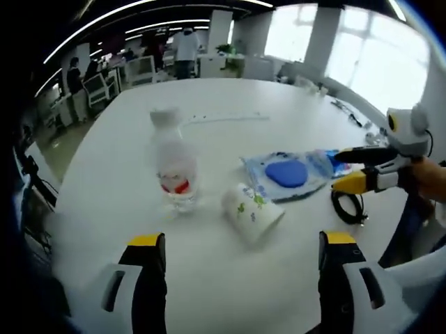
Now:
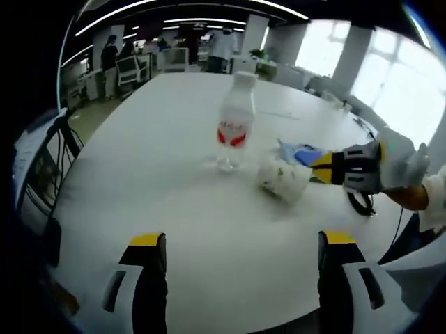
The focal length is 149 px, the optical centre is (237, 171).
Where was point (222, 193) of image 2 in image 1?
[184, 240]
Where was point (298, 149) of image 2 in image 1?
[268, 161]
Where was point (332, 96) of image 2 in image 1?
[305, 80]
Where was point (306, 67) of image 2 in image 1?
[276, 55]
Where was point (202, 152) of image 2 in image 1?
[159, 190]
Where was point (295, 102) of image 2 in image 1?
[264, 97]
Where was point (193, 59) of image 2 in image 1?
[159, 66]
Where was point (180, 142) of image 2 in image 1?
[137, 182]
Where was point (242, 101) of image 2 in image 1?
[170, 145]
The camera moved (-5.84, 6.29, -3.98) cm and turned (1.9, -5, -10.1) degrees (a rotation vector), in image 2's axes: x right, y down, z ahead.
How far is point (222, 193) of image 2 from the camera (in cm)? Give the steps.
In image 1: (184, 240)
Lens distortion: too large to triangulate
Depth: about 24.9 cm
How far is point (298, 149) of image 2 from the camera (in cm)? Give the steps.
In image 1: (268, 161)
Lens distortion: too large to triangulate
Depth: about 37.7 cm
